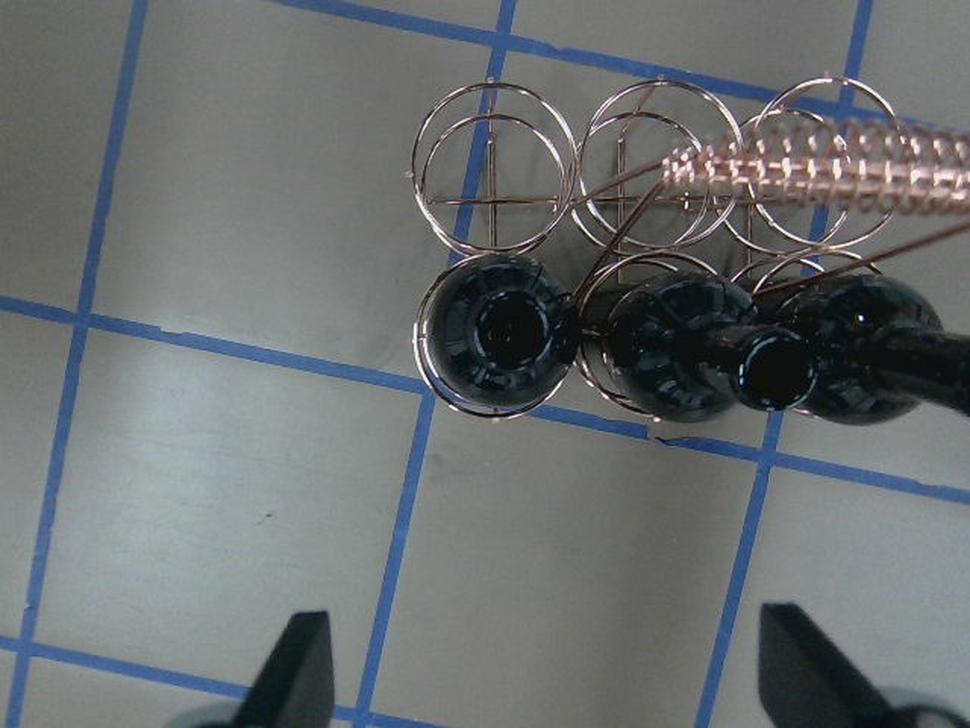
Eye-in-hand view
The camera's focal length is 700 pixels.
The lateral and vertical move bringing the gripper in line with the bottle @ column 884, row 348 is 149 millimetres to the right and 53 millimetres up.
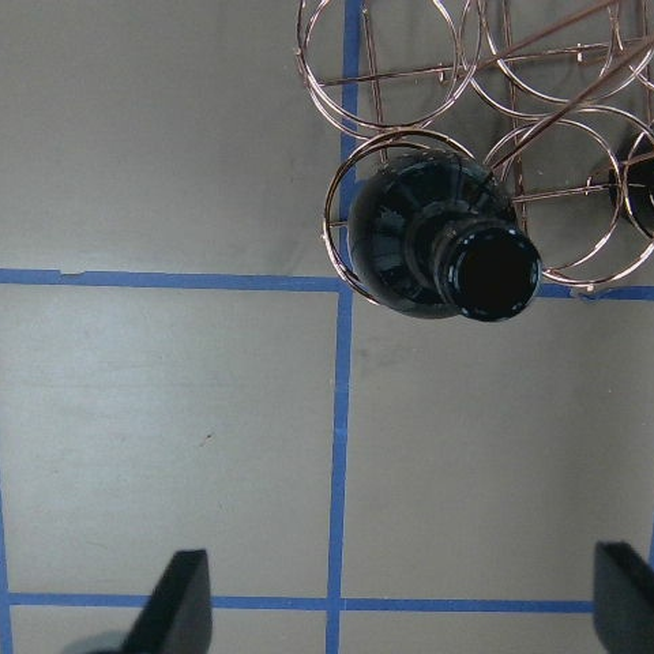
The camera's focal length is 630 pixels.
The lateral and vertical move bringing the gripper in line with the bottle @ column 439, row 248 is 14 millimetres to the right and 79 millimetres up.
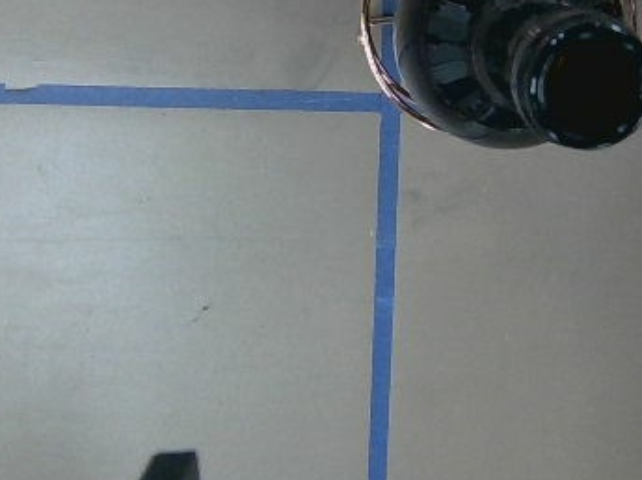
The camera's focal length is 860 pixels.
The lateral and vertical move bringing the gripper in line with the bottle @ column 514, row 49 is 16 millimetres to the right and 78 millimetres up.
